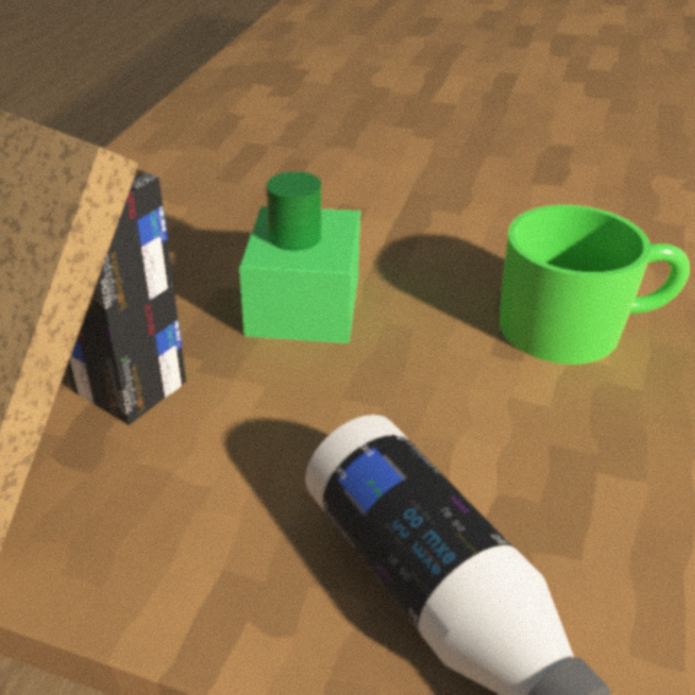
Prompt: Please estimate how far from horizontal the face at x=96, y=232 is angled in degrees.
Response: 90 deg.

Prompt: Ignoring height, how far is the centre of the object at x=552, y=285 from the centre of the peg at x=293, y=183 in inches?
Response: 6.4 inches.

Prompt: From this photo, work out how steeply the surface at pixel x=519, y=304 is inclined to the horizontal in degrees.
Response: 87 deg.

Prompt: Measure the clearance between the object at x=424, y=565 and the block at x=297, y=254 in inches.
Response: 4.3 inches.

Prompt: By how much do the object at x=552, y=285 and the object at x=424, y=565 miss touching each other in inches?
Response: 5.0 inches.

